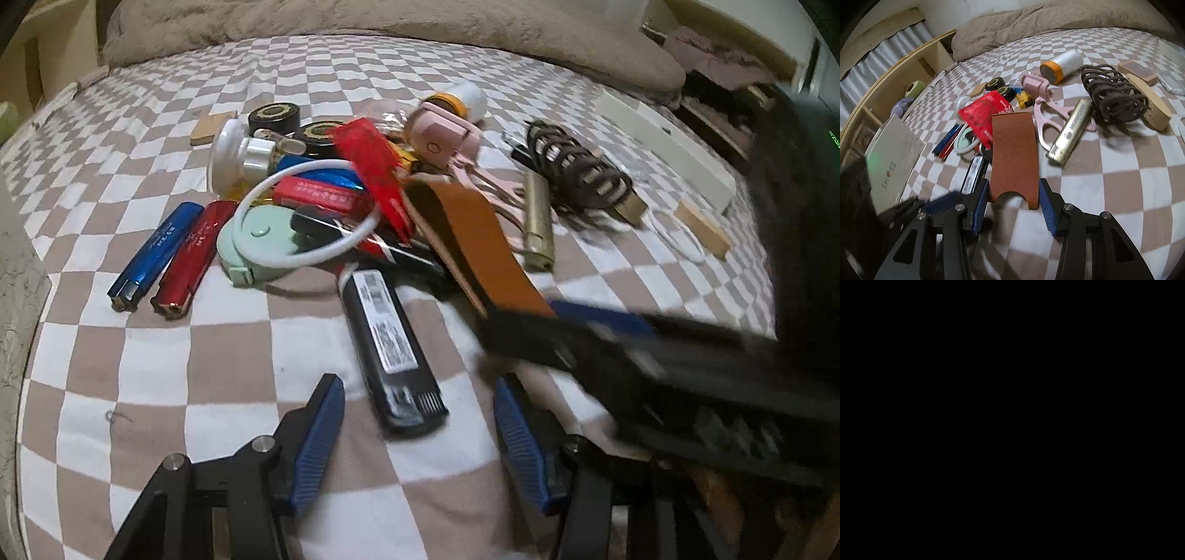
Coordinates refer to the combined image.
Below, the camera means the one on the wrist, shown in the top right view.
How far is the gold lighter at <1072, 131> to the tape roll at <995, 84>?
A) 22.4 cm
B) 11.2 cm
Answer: A)
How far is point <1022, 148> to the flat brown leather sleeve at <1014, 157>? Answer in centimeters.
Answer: 1.2 cm
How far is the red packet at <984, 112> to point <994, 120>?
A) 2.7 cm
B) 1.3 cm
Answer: A)
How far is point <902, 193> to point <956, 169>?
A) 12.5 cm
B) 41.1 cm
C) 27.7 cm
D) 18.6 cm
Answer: D)
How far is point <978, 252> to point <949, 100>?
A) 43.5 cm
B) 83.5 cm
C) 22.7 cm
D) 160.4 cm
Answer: A)
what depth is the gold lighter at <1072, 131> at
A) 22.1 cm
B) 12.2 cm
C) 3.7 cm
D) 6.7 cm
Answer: B)
